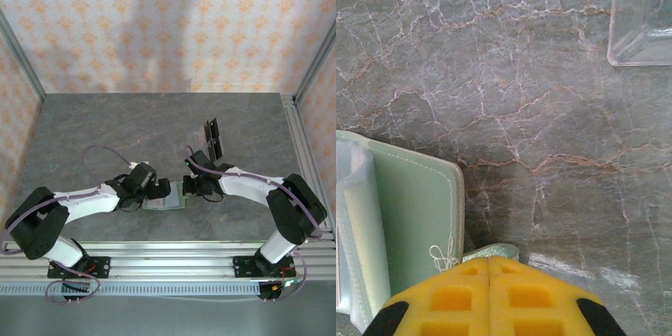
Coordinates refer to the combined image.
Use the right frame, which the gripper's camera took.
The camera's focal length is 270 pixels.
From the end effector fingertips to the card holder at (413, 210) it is 1.9in.
